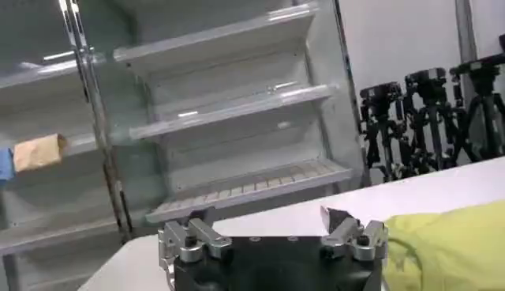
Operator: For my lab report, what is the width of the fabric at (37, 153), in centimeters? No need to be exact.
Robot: The true width of the fabric at (37, 153) is 12 centimeters.
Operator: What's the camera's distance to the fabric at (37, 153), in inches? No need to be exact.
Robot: Looking through the camera, the fabric at (37, 153) is about 43 inches away.
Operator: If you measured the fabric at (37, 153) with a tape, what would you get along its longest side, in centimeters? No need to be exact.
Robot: The true length of the fabric at (37, 153), not its pixel size, is 22 centimeters.
